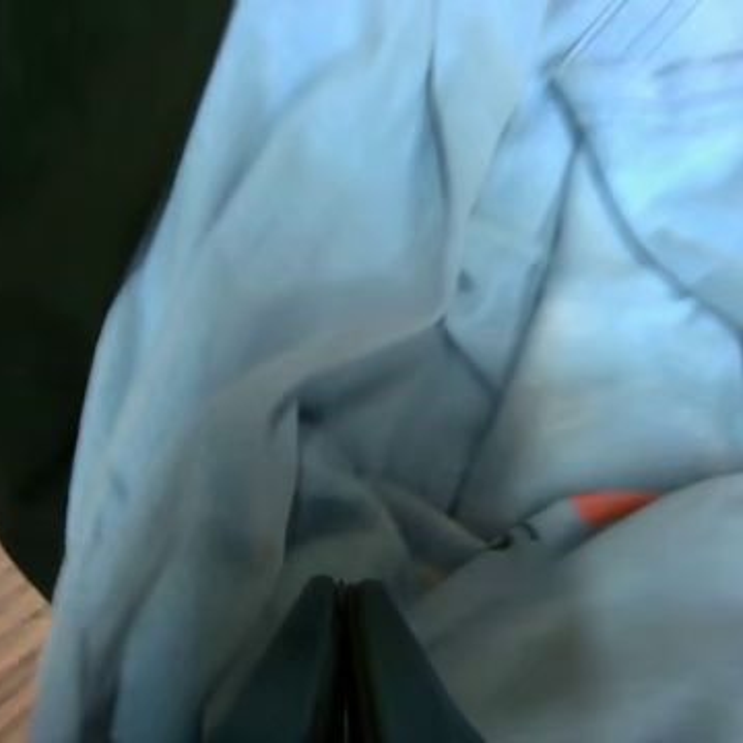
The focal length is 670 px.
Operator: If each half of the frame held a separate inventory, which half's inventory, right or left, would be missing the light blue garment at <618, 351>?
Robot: left
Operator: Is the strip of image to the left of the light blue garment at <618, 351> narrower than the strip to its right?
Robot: no
